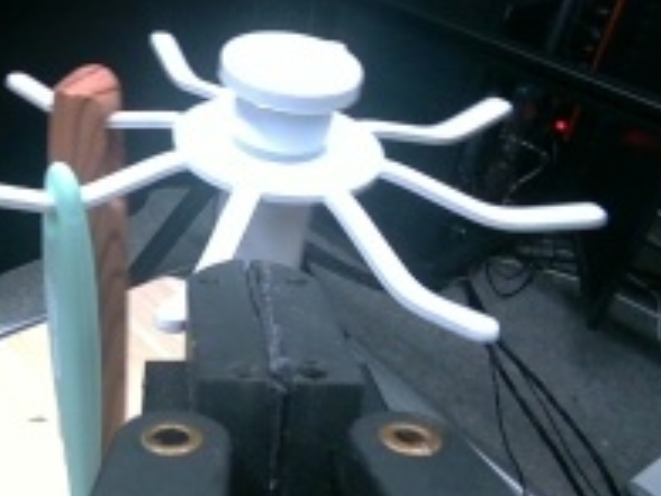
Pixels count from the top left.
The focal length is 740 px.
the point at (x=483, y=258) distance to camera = 2.04 meters
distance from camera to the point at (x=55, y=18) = 1.34 meters
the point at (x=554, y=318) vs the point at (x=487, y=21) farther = the point at (x=554, y=318)
